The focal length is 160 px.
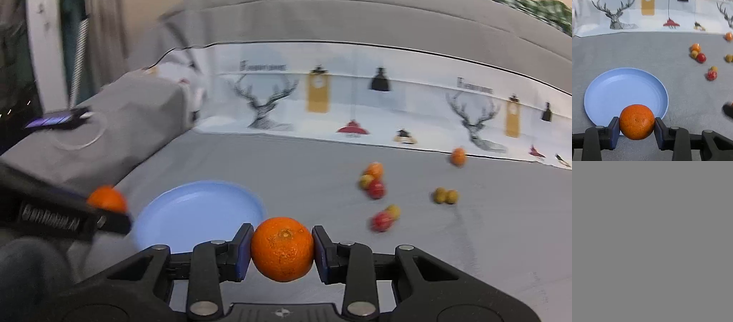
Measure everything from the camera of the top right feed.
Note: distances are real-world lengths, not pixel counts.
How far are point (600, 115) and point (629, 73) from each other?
0.467 feet

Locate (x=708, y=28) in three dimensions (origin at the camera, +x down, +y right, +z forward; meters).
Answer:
(-0.249, 0.274, 0.684)

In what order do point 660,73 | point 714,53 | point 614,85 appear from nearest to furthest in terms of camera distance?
1. point 614,85
2. point 660,73
3. point 714,53

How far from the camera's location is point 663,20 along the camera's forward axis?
26.50 inches

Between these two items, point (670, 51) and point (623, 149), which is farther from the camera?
point (670, 51)

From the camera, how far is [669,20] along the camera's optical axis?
680 mm

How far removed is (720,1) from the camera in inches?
26.73

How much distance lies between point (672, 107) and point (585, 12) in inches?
21.33

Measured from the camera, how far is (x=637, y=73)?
1.366 feet

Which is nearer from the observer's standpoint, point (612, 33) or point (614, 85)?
point (614, 85)

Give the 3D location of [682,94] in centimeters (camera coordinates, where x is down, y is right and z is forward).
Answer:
(3.6, 8.2, 40.6)

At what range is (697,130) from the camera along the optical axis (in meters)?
0.333

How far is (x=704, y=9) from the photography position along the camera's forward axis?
27.29 inches

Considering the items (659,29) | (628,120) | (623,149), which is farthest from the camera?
(659,29)

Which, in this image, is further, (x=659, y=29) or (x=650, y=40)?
(x=659, y=29)

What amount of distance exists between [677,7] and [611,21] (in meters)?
0.315

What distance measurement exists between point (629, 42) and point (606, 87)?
0.231 metres

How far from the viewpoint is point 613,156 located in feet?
0.902

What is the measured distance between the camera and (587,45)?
516mm

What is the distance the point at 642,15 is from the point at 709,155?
2.248ft

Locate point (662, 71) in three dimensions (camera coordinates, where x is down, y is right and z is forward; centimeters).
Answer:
(-2.8, 3.1, 46.2)

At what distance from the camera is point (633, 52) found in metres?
0.512

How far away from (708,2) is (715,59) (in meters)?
0.352
